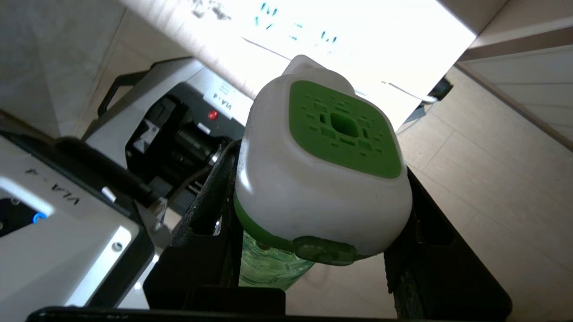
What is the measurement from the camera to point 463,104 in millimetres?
1068

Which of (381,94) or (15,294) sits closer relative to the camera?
(15,294)

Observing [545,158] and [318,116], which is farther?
[545,158]

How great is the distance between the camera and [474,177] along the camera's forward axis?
44.60 inches

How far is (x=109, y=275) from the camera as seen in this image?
0.33m

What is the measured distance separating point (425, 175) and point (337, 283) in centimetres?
61.8

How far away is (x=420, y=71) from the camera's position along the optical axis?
0.33 meters

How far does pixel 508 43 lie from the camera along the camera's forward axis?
263 mm

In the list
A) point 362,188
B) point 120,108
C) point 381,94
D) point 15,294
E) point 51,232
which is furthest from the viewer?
point 120,108

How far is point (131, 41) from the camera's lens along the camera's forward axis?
3.445ft

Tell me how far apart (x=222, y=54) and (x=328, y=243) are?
1.029 ft

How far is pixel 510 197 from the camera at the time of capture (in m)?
1.13

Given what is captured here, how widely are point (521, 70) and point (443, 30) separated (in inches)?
24.06

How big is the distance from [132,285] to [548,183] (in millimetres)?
1428

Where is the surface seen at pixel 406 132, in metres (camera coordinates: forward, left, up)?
(1.118, -0.469, 0.106)

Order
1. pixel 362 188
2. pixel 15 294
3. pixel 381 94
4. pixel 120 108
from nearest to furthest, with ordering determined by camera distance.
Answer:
pixel 362 188, pixel 15 294, pixel 381 94, pixel 120 108

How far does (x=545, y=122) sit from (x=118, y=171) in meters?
1.22

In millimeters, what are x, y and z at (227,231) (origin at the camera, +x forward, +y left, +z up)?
(83, 17, -21)

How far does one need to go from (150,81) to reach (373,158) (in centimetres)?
89.9

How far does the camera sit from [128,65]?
1071 millimetres

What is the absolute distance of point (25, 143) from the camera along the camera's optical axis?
13.11 inches

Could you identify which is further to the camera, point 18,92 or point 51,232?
point 18,92

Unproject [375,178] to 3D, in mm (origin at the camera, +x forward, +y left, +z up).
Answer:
(77, -24, -5)
